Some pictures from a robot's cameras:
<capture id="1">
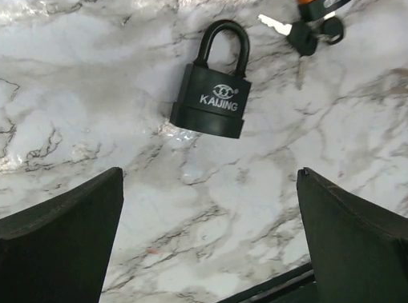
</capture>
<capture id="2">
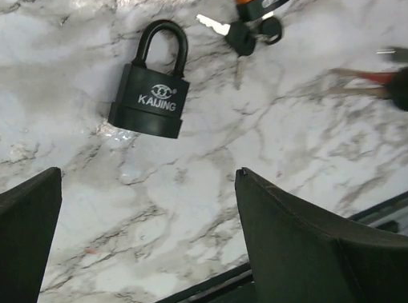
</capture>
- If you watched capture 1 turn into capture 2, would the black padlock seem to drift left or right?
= left
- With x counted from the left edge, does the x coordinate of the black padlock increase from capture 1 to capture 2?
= no
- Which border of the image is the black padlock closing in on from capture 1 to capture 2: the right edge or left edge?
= left edge
